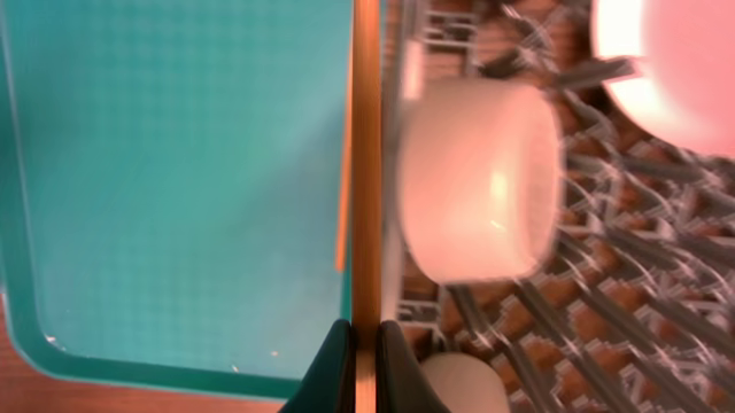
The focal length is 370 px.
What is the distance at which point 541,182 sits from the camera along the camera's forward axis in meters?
0.19

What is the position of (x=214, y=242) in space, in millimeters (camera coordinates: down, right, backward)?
(31, -123, -306)

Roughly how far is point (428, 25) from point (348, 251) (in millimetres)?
174

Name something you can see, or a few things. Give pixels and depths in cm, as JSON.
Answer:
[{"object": "tan chopstick", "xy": [366, 172], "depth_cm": 9.3}]

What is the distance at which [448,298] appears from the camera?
29.8cm

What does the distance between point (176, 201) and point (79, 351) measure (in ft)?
0.58

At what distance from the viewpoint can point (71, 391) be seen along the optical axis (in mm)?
344

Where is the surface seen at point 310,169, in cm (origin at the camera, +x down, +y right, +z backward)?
(-2.8, -4.1, -28.8)

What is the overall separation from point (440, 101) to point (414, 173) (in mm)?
37

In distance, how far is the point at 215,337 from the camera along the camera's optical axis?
1.065ft

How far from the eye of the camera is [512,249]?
0.17 m

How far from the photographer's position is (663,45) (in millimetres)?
214

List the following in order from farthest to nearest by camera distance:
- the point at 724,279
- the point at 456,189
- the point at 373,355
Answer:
1. the point at 724,279
2. the point at 456,189
3. the point at 373,355

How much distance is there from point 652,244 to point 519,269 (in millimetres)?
176

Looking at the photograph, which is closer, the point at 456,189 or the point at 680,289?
the point at 456,189

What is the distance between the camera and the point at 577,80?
0.767 feet

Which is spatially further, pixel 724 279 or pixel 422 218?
pixel 724 279

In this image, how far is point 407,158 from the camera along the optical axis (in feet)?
0.55
